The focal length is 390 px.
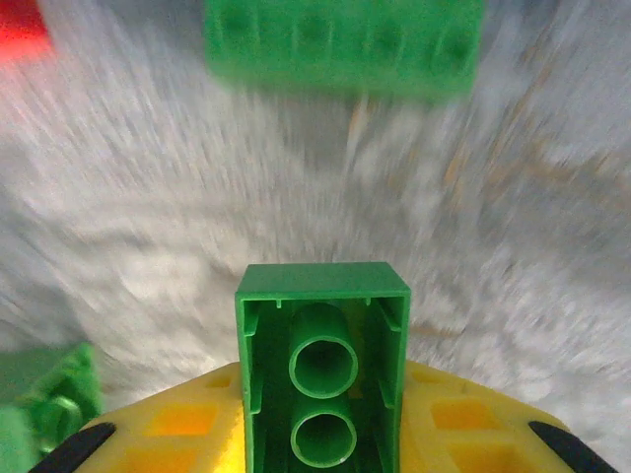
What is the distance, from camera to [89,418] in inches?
4.29

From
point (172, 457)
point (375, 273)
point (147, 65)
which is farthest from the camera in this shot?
point (147, 65)

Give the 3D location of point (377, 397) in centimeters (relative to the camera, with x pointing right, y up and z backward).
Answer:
(1.3, -3.6, -8.6)

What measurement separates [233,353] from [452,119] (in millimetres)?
95

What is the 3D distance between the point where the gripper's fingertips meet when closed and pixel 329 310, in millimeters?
21

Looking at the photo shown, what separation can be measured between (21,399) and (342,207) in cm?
9.0

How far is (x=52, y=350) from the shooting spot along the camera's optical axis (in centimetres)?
11.0

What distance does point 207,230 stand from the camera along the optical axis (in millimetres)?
110

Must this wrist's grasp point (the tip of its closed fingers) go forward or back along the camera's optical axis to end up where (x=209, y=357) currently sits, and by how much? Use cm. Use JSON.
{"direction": "forward", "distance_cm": 2.3}

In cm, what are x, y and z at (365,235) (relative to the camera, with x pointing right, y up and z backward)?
(1.4, 0.1, -11.5)

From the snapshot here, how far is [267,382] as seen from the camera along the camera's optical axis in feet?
0.288

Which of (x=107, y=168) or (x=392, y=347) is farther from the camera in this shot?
(x=107, y=168)

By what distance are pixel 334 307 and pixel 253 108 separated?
59 mm

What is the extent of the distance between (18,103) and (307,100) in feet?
0.248

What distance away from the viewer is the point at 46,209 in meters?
0.104

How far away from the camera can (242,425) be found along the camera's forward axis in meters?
0.067

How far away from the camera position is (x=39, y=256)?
106mm

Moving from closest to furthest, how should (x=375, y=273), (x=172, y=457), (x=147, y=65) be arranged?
(x=172, y=457), (x=375, y=273), (x=147, y=65)

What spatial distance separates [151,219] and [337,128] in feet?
0.191

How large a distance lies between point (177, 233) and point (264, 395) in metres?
0.051

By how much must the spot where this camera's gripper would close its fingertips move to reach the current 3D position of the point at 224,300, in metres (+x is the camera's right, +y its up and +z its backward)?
(-0.028, 0.017, -0.020)

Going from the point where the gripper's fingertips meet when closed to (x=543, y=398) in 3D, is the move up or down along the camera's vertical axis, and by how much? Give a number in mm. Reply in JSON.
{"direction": "down", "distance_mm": 20}

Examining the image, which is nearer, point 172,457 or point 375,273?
point 172,457

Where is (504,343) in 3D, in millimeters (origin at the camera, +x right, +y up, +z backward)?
(62, -35, -126)

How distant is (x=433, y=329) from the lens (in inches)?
4.81

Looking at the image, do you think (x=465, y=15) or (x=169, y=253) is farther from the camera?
(x=169, y=253)

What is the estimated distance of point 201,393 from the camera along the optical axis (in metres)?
0.074
